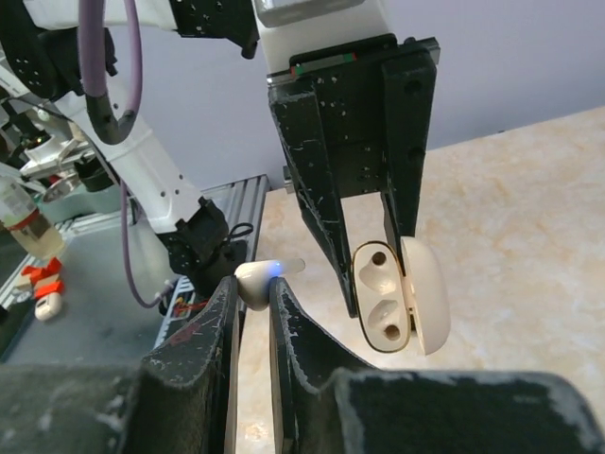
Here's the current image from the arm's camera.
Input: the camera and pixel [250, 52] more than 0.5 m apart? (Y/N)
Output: N
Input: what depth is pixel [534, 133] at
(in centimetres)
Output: 68.7 cm
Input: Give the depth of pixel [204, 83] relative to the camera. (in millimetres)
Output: 740 mm
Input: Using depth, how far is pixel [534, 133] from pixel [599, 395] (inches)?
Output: 17.6 in
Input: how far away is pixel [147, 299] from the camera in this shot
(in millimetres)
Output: 653 mm
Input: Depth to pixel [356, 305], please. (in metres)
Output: 0.205 m
